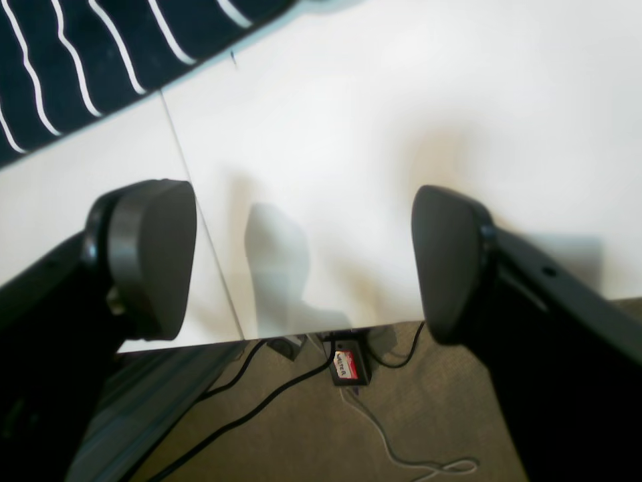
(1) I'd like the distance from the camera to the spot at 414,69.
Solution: About 126mm from the camera.
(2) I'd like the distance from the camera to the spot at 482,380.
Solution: About 946mm from the camera.
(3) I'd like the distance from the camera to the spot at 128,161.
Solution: About 166mm from the camera.
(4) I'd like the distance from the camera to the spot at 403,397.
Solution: About 1016mm from the camera.
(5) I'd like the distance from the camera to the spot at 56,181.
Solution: About 181mm from the camera.
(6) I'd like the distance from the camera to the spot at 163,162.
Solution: About 161mm from the camera.
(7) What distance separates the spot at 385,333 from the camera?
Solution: Estimated at 986mm.
